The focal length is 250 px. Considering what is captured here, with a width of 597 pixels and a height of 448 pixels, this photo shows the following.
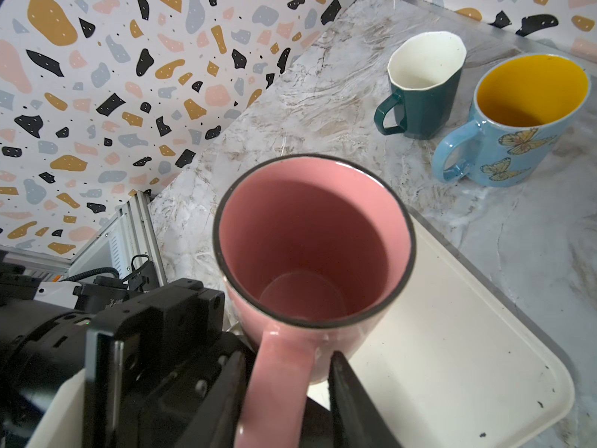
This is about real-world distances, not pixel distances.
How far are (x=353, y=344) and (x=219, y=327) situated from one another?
0.273 ft

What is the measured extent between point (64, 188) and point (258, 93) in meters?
0.511

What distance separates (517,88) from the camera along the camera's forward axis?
0.924 feet

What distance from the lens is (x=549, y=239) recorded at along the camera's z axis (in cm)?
30.1

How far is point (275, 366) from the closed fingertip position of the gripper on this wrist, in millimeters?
11

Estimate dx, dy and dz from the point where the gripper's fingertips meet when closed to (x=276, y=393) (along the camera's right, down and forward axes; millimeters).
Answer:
(-2, 1, -14)

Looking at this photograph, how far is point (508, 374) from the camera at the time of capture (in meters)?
0.274

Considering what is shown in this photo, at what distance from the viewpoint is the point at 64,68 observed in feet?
1.429

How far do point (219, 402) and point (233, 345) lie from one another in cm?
7.5

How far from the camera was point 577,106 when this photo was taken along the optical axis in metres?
0.228

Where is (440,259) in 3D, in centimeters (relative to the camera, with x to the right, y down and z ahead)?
(18.2, 4.3, 33.2)

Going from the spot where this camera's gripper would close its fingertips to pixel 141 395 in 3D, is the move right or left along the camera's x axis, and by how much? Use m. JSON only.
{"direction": "left", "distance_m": 0.057}

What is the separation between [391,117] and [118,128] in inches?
22.34

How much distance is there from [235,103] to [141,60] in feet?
0.711

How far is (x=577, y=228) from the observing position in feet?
0.966

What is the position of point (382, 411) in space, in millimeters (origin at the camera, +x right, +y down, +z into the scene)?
(99, 208, 304)

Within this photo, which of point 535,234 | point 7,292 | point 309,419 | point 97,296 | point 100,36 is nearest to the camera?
point 309,419

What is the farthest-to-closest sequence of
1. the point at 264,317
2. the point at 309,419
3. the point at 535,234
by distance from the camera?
1. the point at 535,234
2. the point at 309,419
3. the point at 264,317

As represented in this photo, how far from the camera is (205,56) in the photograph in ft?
1.769

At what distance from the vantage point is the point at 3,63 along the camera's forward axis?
0.394 m

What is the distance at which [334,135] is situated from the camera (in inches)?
18.29

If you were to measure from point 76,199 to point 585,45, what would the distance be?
97.3 cm

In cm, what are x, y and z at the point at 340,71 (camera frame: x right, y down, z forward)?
(8.3, -28.7, 50.9)

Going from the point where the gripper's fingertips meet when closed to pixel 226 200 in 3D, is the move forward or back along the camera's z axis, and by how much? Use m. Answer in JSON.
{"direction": "forward", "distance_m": 0.029}

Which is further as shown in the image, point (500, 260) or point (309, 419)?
point (500, 260)

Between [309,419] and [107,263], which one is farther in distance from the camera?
[107,263]

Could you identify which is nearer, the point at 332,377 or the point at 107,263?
the point at 332,377
